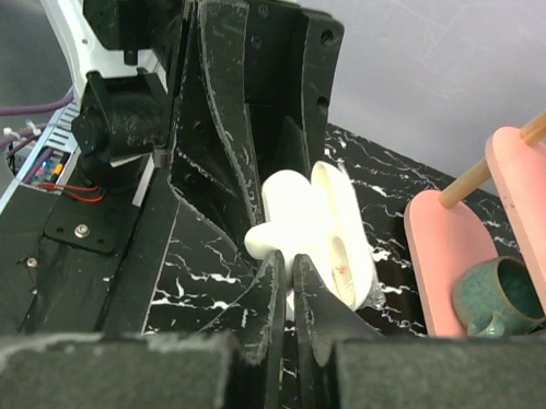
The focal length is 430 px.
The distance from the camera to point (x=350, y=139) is 0.74m.
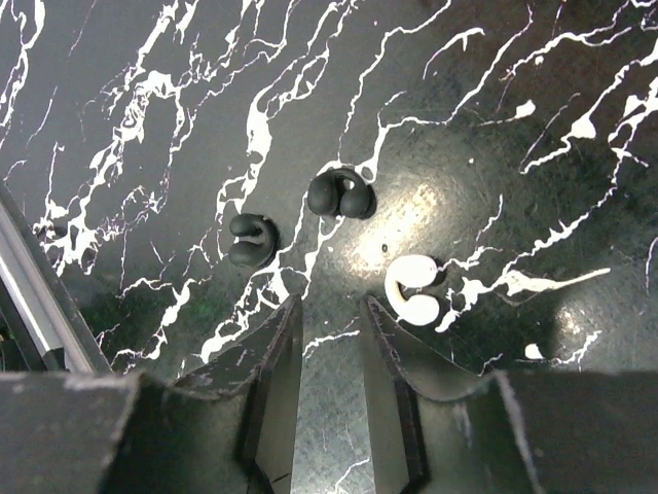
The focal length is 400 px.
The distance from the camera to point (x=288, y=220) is 0.19m.
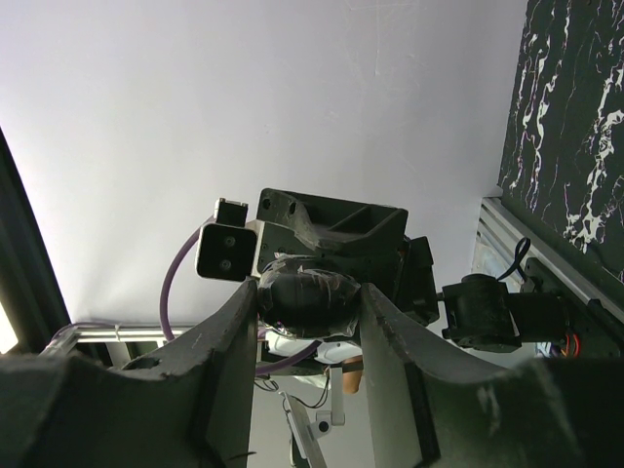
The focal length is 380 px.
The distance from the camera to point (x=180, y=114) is 0.68m.
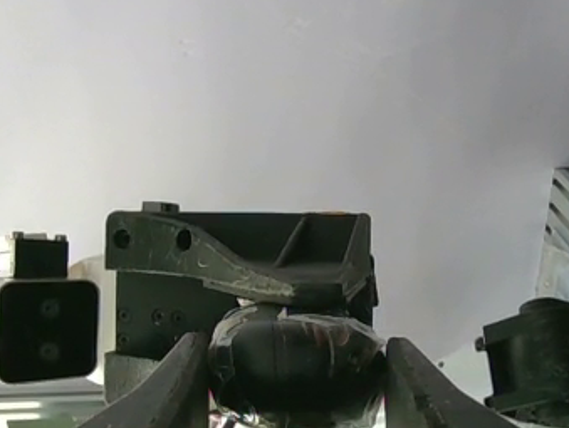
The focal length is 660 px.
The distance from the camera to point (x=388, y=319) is 0.83m.
